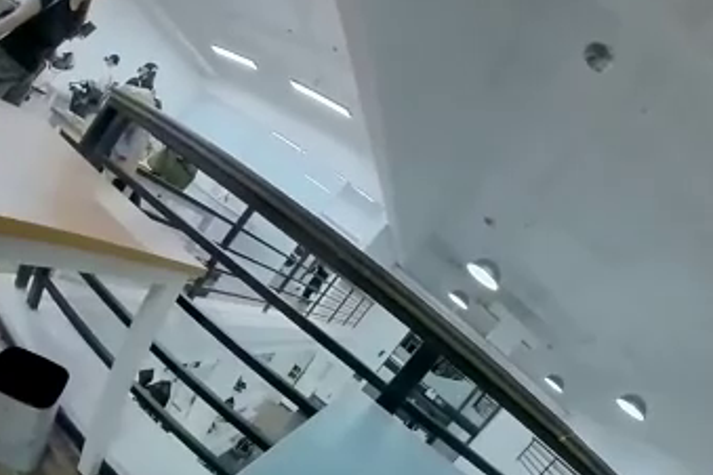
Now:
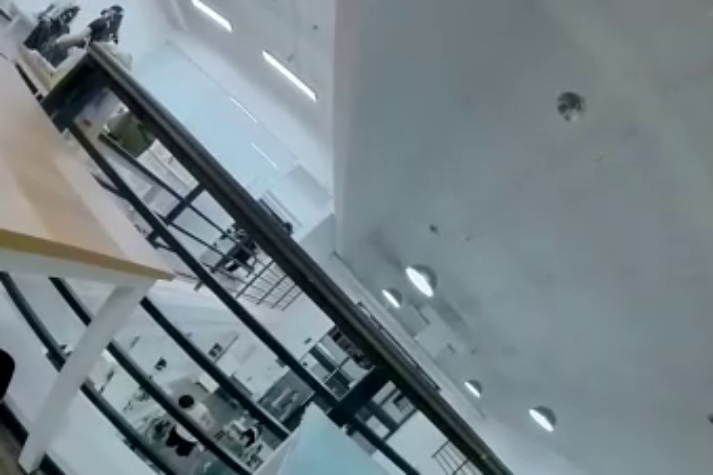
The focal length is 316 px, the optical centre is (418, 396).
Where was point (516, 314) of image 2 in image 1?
[588, 296]
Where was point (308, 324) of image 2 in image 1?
[380, 337]
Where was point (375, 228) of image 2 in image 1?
[431, 231]
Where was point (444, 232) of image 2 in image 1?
[500, 223]
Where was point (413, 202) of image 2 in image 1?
[463, 198]
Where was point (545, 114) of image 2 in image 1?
[573, 71]
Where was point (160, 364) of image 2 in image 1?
[240, 386]
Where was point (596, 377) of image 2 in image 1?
[684, 354]
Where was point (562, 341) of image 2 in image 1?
[642, 319]
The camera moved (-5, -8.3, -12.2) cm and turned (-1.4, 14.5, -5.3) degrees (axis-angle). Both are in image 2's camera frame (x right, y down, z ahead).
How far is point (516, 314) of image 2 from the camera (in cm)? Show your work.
Same point in image 1: (588, 296)
Lens distortion: too large to triangulate
Depth ≈ 474.6 cm
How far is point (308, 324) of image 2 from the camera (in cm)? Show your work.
Same point in image 1: (380, 337)
Lens distortion: small
Corrected for the turn = (380, 337) rotated by (1.4, -14.5, 5.3) degrees = (301, 318)
Disparity in x = 301 − 308 = -7 px, too small to triangulate
Depth ≈ 676.1 cm
